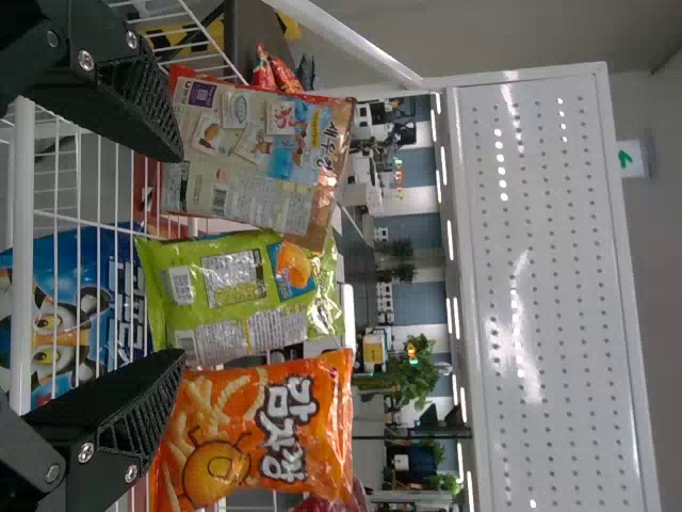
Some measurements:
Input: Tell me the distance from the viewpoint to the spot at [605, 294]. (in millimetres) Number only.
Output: 483
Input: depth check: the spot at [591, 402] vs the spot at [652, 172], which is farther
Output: spot at [652, 172]
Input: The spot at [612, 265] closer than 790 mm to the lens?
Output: Yes
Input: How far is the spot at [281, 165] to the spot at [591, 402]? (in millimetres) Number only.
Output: 437
